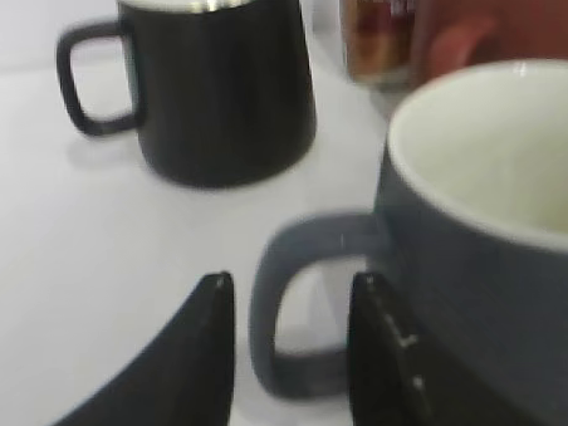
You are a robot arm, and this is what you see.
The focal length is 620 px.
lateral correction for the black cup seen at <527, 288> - Right.
